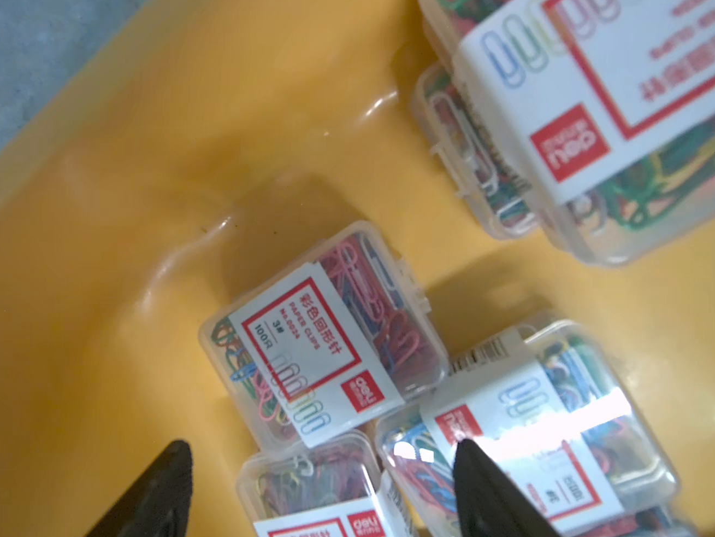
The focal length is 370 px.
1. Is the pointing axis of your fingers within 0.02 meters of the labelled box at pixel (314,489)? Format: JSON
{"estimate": false}
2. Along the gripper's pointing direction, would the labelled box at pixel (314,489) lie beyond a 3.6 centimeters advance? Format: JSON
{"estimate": false}
